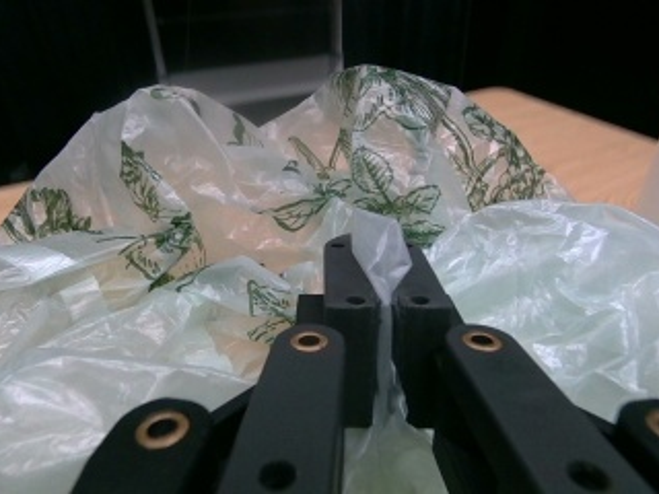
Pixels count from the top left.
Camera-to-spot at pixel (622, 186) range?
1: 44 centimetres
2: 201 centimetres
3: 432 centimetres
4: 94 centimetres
1
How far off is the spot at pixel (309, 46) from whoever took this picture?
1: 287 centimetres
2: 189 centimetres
2
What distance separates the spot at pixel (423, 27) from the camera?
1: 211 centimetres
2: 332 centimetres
1
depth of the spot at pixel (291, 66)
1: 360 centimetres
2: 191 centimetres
2
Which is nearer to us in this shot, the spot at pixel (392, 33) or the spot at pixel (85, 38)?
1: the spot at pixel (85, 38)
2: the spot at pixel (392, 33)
1
